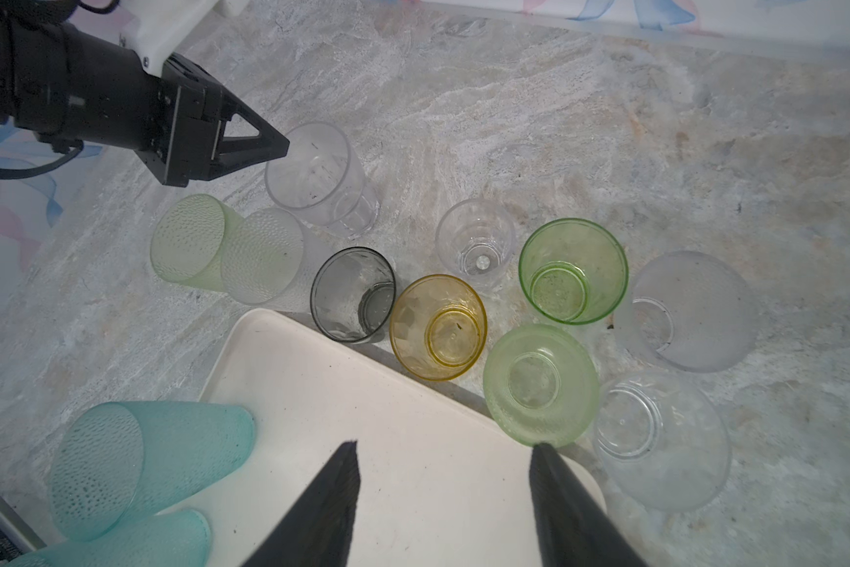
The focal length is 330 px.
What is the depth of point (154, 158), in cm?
21.8
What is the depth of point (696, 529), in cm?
24.5
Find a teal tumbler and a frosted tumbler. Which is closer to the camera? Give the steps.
Teal tumbler: at (171, 539), depth: about 27.7 cm
Frosted tumbler: at (142, 453), depth: about 22.0 cm
Comparison: 22.0 < 27.7
Closer: frosted tumbler
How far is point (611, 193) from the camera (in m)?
0.323
